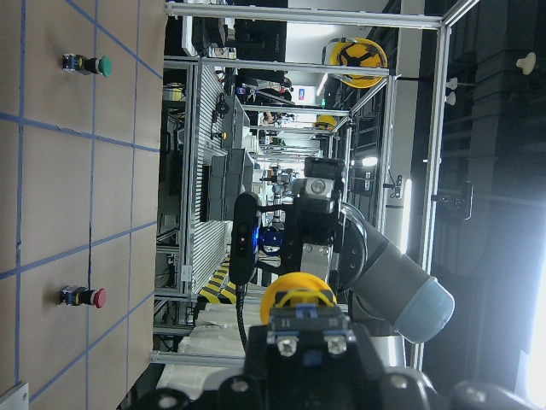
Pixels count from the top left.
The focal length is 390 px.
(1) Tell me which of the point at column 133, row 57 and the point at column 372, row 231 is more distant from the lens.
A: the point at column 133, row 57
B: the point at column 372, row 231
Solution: A
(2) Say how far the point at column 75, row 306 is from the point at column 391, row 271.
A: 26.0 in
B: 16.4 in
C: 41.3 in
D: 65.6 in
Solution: A
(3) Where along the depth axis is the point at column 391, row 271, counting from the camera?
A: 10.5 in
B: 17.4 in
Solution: B
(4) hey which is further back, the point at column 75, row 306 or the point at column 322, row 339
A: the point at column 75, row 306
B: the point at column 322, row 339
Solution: A
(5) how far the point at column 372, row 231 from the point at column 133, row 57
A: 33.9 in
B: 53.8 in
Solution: A
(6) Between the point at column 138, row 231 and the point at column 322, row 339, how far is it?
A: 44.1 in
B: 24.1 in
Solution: A
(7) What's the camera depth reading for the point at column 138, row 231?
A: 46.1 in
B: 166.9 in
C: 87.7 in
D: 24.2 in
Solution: A
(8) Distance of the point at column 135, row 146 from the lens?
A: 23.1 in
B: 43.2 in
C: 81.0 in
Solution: B
